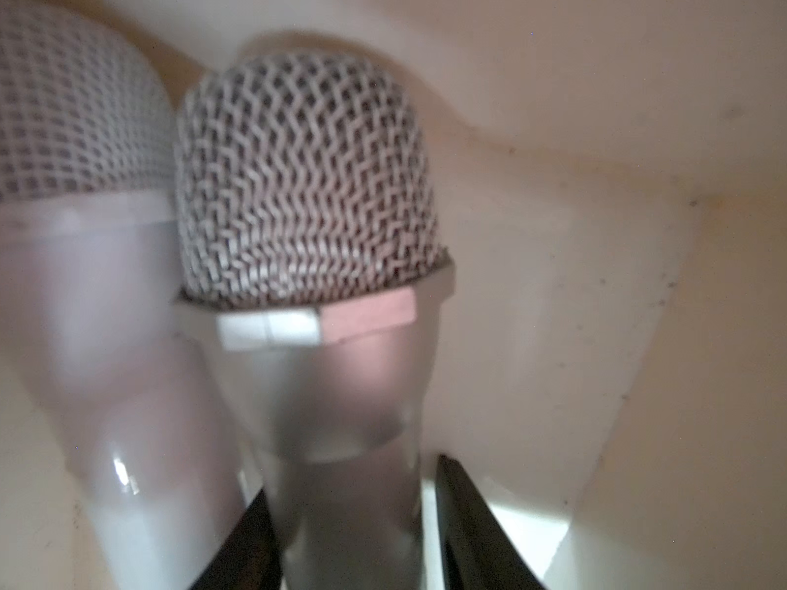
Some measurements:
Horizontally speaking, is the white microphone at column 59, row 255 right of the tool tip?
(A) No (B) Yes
(A) No
